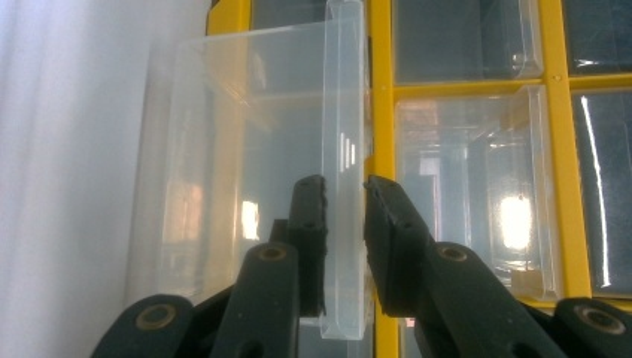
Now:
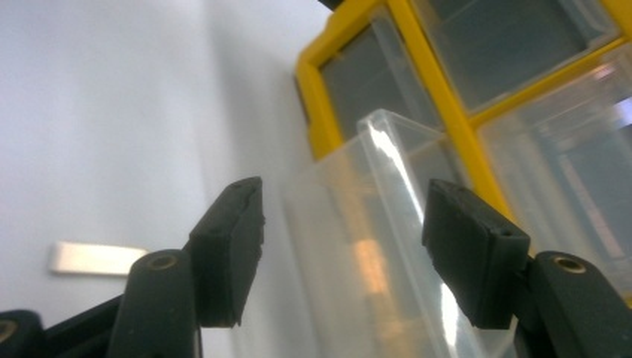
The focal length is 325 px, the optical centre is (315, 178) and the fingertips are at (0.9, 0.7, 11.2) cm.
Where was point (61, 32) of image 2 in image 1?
out of view
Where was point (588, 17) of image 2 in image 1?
[529, 46]
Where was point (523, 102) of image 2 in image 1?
[446, 96]
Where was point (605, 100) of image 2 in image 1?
[507, 124]
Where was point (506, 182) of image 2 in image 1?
[402, 163]
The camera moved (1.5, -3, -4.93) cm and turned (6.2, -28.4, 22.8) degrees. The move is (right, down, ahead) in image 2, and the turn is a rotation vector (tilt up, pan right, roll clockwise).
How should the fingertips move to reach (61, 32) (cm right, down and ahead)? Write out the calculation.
Same point in image 1: out of view, so can't triangulate
Depth by eye ≈ 16.7 cm
Right of the camera ≈ -13.2 cm
Down from the camera ≈ -7.6 cm
Offset = (right, down, depth) - fingertips = (-13.2, -7.6, 16.7) - (0.9, 0.7, 11.2) = (-14.1, -8.3, 5.5) cm
Between the fingers? no
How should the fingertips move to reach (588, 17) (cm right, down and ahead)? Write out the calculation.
Same point in image 1: (529, 46)
Lens distortion: small
With the camera's turn undone = (529, 46) rotated by (-6.2, 28.4, -22.8) degrees = (742, -129)
Shift in x = 742 - 588 = 154 px
Pixels from centre = 742 - 315 = 427 px
Depth = (focal length · move right - pixels from centre · move ahead) / shift = (325 · 1.5 - 427 · (-4.93)) / 154 = (487.5 - (-2105.11)) / 154 = 2592.61 / 154 = 16.8 cm
Right of the camera ≈ 14.2 cm
Down from the camera ≈ -8.4 cm
Offset = (right, down, depth) - fingertips = (14.2, -8.4, 16.8) - (0.9, 0.7, 11.2) = (13.3, -9.1, 5.6) cm
Between the fingers? no
